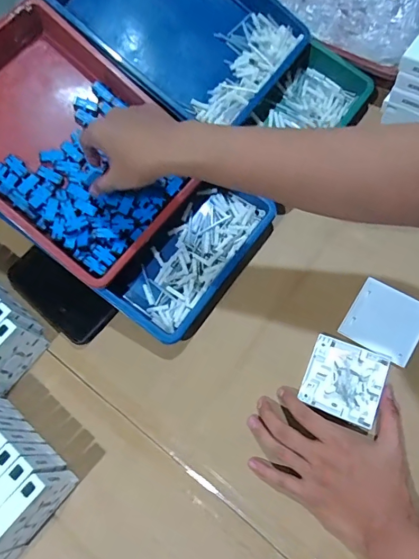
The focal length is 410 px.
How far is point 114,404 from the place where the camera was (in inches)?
20.32

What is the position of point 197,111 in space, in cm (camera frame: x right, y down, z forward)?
(-1.7, -23.5, 58.3)

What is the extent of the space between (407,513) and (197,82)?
1.977ft

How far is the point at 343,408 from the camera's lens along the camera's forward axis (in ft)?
1.542

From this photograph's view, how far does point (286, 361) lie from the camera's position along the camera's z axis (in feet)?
1.664

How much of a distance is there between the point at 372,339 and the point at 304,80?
0.401m

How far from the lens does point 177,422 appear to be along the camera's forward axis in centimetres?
49.8

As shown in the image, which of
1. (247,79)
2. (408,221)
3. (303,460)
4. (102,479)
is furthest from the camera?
(247,79)

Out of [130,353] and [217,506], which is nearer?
[217,506]

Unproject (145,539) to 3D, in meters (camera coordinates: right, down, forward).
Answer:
(-0.073, 0.298, 0.462)

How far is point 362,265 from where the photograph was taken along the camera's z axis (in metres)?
0.545

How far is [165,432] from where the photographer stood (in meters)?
0.495

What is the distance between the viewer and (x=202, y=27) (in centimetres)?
61.1

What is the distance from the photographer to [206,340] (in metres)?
0.525

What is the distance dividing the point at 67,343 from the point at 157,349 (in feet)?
0.409

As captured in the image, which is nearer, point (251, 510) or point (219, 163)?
point (219, 163)

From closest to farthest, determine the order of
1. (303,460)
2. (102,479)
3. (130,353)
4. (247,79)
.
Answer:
1. (303,460)
2. (102,479)
3. (130,353)
4. (247,79)

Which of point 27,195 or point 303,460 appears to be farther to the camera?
point 27,195

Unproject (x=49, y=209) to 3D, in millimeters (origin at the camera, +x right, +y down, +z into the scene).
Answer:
(-200, -88, 518)

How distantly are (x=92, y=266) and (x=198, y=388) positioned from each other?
0.666 ft

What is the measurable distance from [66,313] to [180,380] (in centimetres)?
18.5

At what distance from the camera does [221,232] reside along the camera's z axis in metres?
0.568

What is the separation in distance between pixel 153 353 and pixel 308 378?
0.199 metres
